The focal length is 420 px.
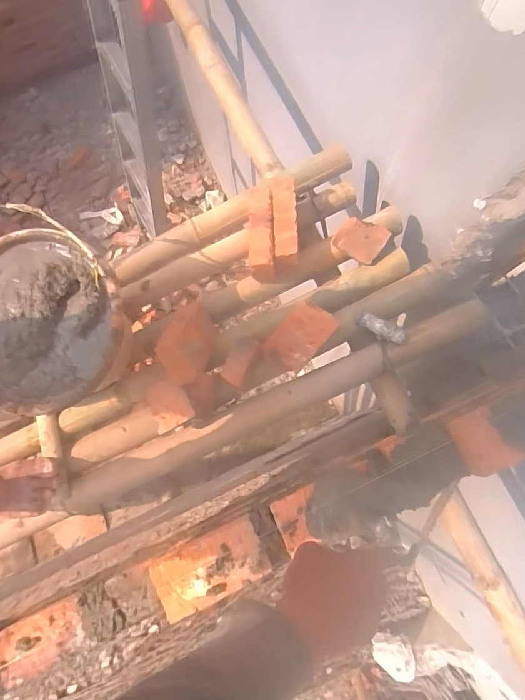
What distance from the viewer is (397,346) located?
0.733m

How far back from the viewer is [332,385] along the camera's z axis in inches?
29.13

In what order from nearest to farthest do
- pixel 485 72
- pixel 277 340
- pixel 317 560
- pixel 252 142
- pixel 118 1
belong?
pixel 317 560 → pixel 485 72 → pixel 277 340 → pixel 252 142 → pixel 118 1

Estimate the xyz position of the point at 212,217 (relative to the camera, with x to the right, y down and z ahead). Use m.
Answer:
(-0.099, -0.262, 0.832)

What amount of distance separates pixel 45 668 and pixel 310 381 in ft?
1.933

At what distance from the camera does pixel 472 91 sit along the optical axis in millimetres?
595

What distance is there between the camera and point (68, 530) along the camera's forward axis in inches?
97.91

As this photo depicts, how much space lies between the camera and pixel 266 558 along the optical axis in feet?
1.940

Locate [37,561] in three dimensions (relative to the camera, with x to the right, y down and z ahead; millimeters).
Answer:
(-1279, 1201, 2380)

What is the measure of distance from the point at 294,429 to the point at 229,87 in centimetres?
197.6

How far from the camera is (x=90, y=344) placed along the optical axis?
633mm

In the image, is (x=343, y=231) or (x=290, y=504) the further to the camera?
(x=343, y=231)

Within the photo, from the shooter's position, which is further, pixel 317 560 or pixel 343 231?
pixel 343 231

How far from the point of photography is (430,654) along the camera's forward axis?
200.5cm

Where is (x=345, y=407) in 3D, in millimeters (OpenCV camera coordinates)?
(477, 327, 2398)

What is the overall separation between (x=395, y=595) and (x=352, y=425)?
1537 mm

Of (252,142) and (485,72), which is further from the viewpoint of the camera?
(252,142)

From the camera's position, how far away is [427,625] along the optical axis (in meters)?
2.067

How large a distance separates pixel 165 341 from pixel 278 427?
2009mm

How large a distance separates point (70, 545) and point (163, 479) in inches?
24.57

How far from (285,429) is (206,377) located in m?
1.908

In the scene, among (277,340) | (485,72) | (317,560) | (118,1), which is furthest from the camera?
(118,1)

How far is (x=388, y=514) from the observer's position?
550 mm
